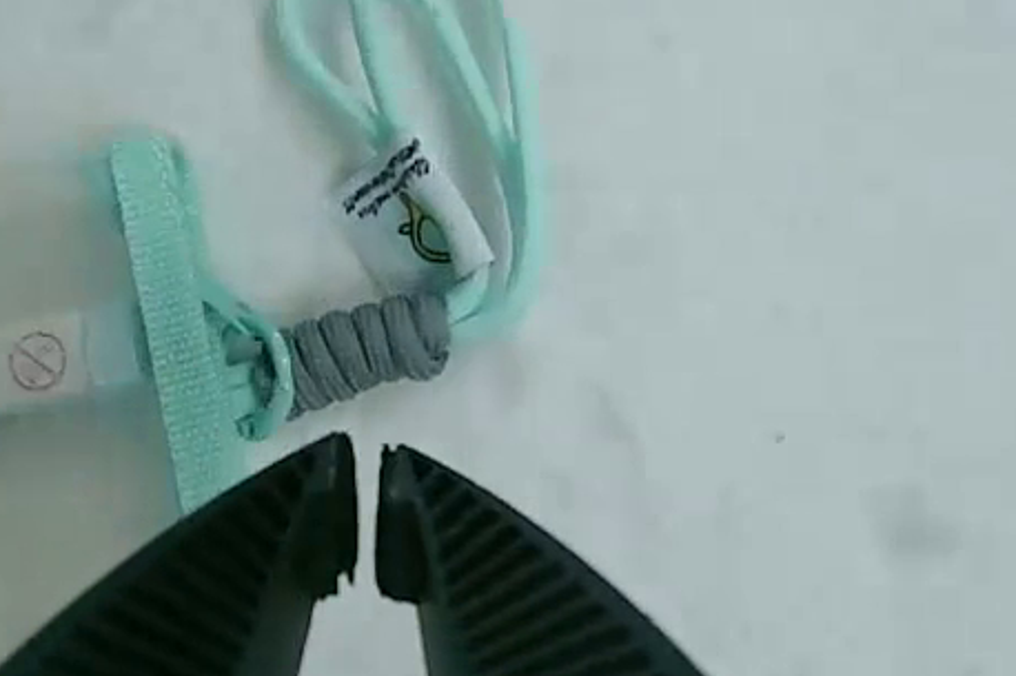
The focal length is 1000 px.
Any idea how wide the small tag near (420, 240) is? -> approximately 2.5 cm
